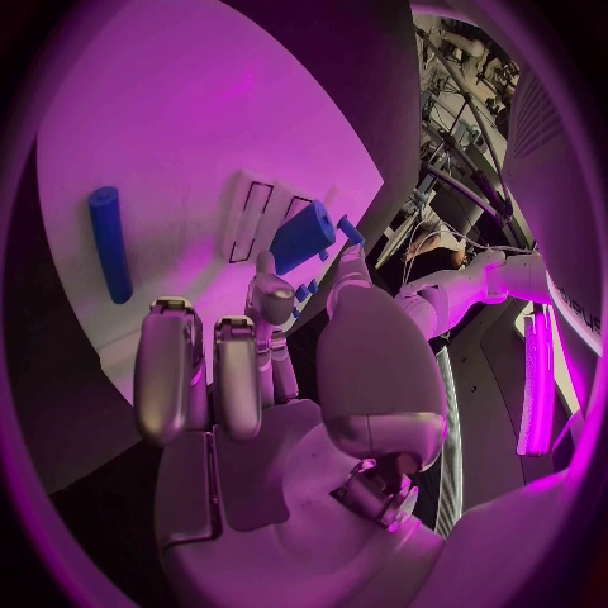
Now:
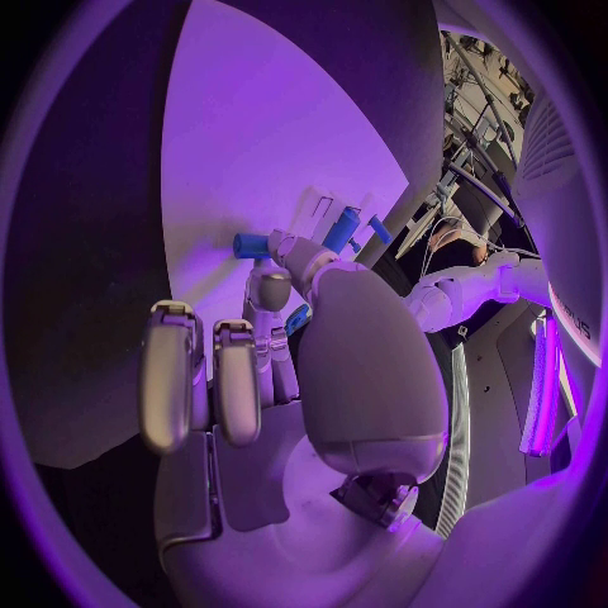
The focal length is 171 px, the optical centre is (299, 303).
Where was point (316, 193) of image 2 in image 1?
[246, 178]
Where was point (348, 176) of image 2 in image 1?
[300, 160]
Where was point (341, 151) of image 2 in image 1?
[283, 122]
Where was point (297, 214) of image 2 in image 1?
[227, 210]
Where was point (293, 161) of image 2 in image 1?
[205, 134]
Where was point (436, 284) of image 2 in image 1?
[419, 292]
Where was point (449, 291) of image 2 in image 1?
[433, 299]
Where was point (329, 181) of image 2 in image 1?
[271, 165]
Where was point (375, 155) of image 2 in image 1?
[337, 135]
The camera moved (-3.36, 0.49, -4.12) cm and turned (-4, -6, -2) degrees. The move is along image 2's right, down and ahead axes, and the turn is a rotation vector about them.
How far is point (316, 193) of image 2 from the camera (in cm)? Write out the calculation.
In image 1: (246, 178)
Lens distortion: too large to triangulate
Estimated depth ≈ 13.0 cm
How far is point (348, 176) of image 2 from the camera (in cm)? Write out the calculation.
In image 1: (300, 160)
Lens distortion: too large to triangulate
Estimated depth ≈ 15.0 cm
